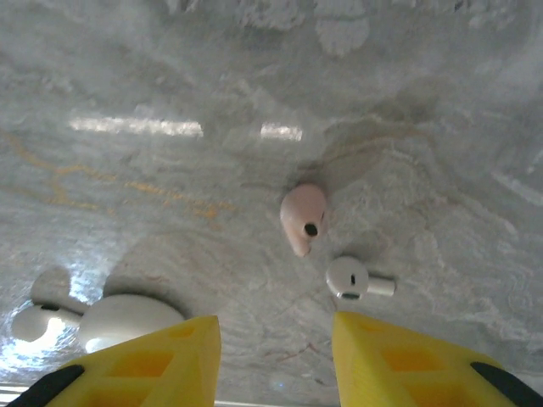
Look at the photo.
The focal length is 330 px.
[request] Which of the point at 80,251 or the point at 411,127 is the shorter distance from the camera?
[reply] the point at 411,127
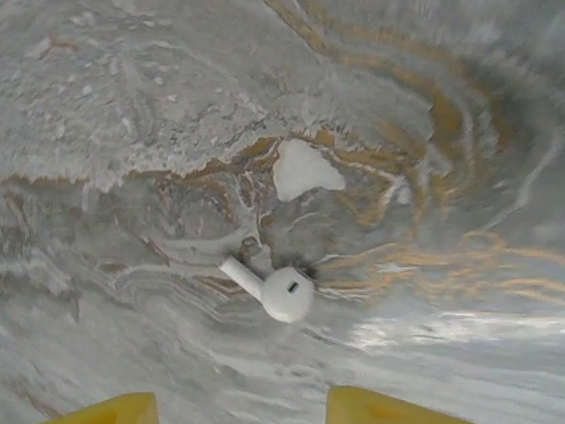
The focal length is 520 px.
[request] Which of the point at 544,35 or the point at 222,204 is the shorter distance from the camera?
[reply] the point at 544,35
